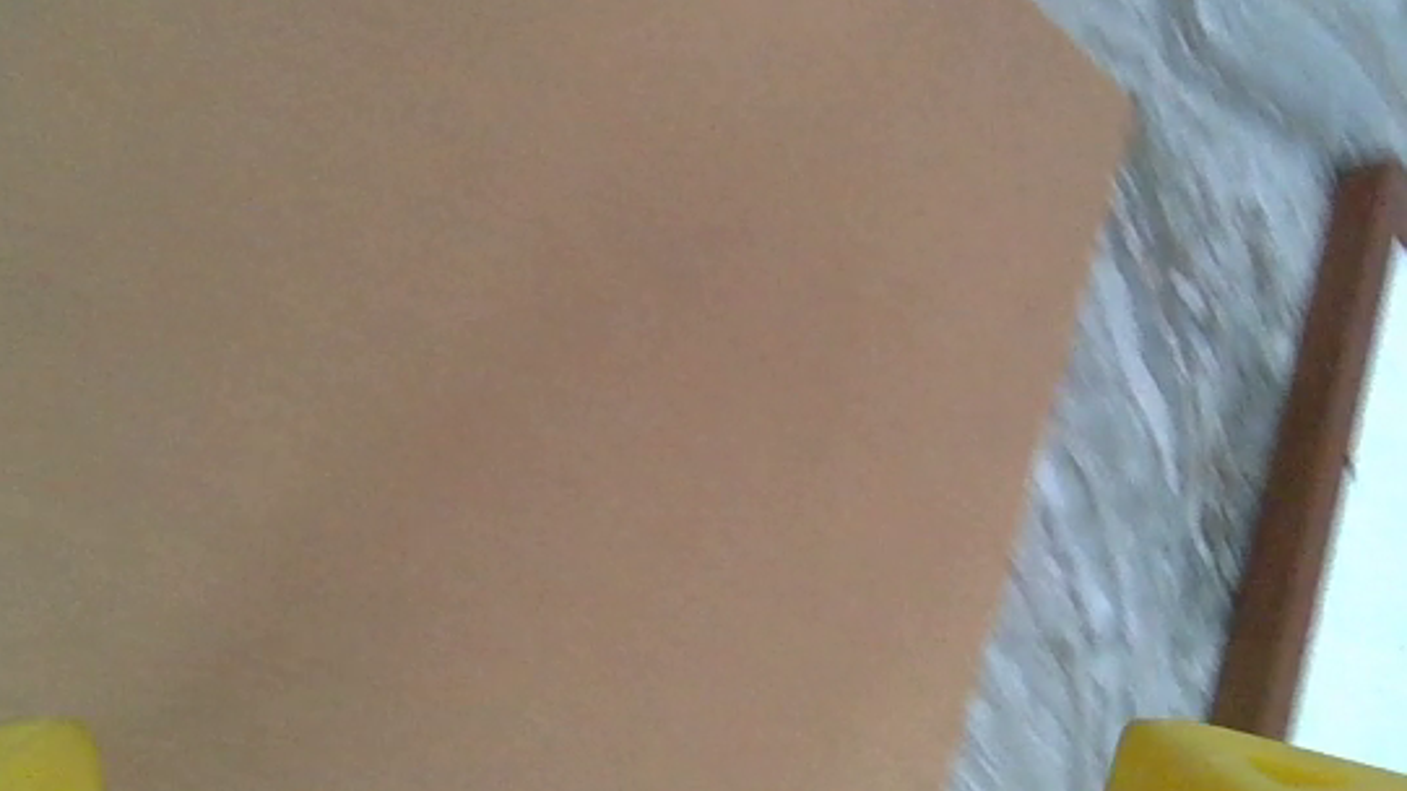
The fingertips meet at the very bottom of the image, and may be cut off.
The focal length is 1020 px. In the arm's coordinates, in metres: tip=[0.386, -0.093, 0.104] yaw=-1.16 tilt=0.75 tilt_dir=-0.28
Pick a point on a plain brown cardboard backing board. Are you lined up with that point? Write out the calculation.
Plain brown cardboard backing board: at (414, 274)
Spot straight below the gripper: (331, 656)
Offset right in the image ≈ 0.012 m
Offset up in the image ≈ 0.065 m
Image right, in the arm's axes = (cos(yaw), sin(yaw)) = (cos(-1.16), sin(-1.16)) = (0.399, -0.917)
Image up, in the arm's axes = (-sin(yaw), cos(yaw)) = (0.917, 0.399)
Move = offset right * image right + offset up * image up = 0.012 * (0.399, -0.917) + 0.065 * (0.917, 0.399) = (0.064, 0.015) m
Target = tip + move = (0.386, -0.093) + (0.064, 0.015) = (0.450, -0.078) m
Length of the move = sqrt(0.064^2 + 0.015^2) = 0.066 m
Lined up (within 0.02 m)? 0.066 >= 0.02, so no
